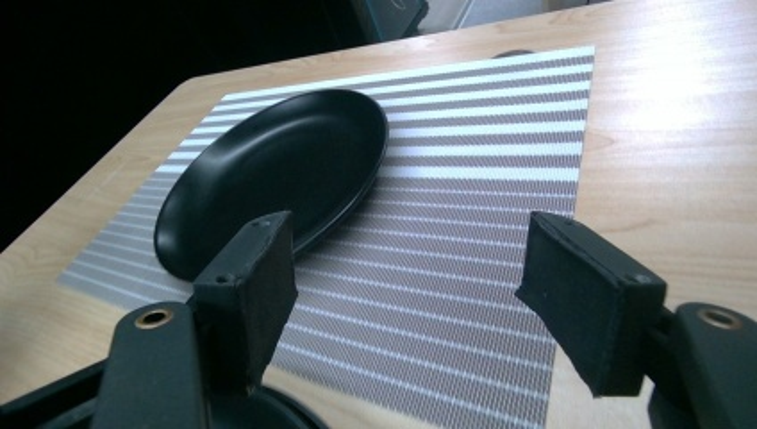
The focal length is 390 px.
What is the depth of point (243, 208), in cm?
33.3
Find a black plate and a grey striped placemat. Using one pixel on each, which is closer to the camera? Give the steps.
Black plate: pixel (295, 159), depth ≈ 34.7 cm
Grey striped placemat: pixel (411, 333), depth ≈ 20.8 cm
Compare the depths: 20.8 < 34.7
Closer: grey striped placemat
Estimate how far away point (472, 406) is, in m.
0.17
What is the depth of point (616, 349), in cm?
7.0
